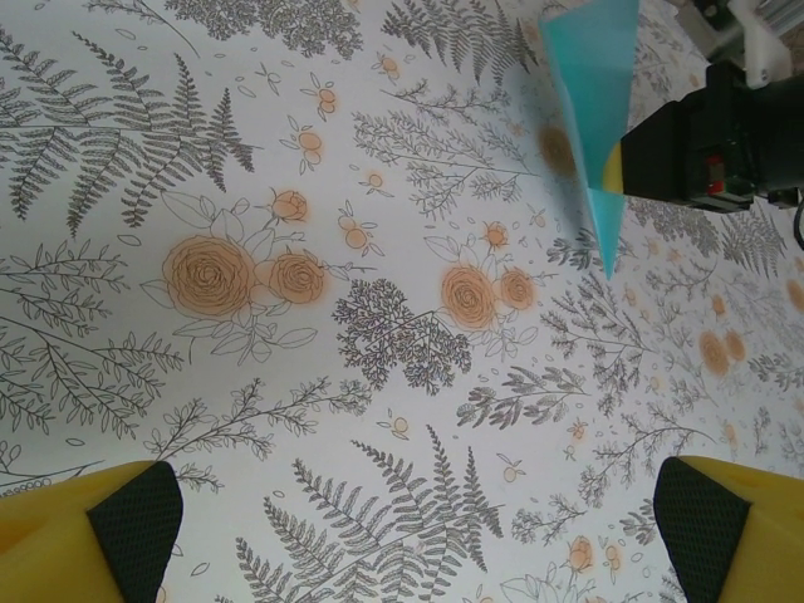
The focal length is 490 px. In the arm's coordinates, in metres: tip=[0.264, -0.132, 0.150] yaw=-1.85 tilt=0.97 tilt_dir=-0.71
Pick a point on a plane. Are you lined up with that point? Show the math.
Plane: pixel (598, 88)
Going straight down, the gripper lands at: (248, 496)
Gap right in the picture ≈ 0.193 m
Gap up in the picture ≈ 0.259 m
Picture right, in the arm's axes = (cos(yaw), sin(yaw)) = (cos(-1.85), sin(-1.85)) = (-0.276, -0.961)
Picture up, in the arm's axes = (-sin(yaw), cos(yaw)) = (0.961, -0.276)
Move = gap right × picture right + gap up × picture up = 0.193 × (-0.276, -0.961) + 0.259 × (0.961, -0.276) = (0.196, -0.257) m
New position = tip + move = (0.264, -0.132) + (0.196, -0.257) = (0.460, -0.389) m
Distance to move = √(0.196² + (-0.257)²) = 0.323 m
Lined up (within 0.02 m)? 0.323 ≥ 0.02, so no
